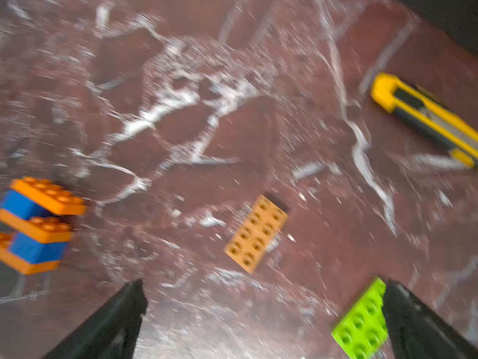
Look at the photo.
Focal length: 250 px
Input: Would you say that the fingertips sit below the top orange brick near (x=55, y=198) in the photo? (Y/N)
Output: Y
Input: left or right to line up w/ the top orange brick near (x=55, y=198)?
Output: left
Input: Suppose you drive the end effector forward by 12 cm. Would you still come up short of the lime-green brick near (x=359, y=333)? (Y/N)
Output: N
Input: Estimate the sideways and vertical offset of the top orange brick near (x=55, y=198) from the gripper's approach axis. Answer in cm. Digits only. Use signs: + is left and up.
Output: 21.6, -6.7
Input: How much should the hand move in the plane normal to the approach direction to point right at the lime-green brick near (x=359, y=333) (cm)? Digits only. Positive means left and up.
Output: -8.4, -14.0
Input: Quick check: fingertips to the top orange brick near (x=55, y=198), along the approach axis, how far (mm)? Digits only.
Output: 146
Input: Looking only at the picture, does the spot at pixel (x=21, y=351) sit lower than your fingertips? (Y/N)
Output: Y
